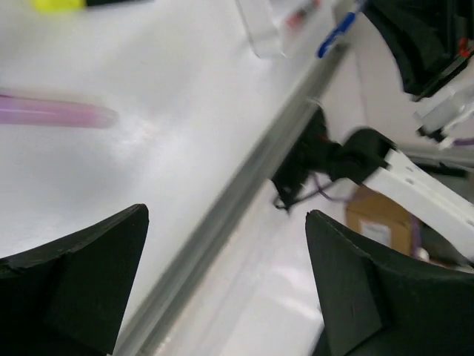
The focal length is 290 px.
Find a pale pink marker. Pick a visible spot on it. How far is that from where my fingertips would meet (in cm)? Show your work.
Where the fingertips would meet: at (225, 213), depth: about 14.9 cm
Pale pink marker: at (17, 110), depth: about 20.5 cm
Ahead = object depth - fingertip depth = 20.5 - 14.9 = 5.6 cm
Right of the fingertips: about -15.1 cm
Down from the fingertips: about -6.6 cm
Distance = sqrt(ahead^2 + right^2 + down^2) = sqrt(5.6^2 + (-15.1)^2 + (-6.6)^2) = 17.4 cm
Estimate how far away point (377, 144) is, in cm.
44.8
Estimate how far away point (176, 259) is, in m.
0.369
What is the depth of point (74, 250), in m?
0.086
